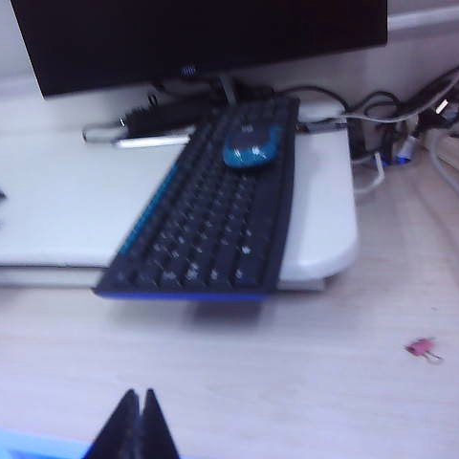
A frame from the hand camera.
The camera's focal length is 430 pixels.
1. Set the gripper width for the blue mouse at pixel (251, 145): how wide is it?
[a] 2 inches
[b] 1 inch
[a]
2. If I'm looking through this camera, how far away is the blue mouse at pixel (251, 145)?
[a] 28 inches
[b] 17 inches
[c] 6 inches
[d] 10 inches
[b]
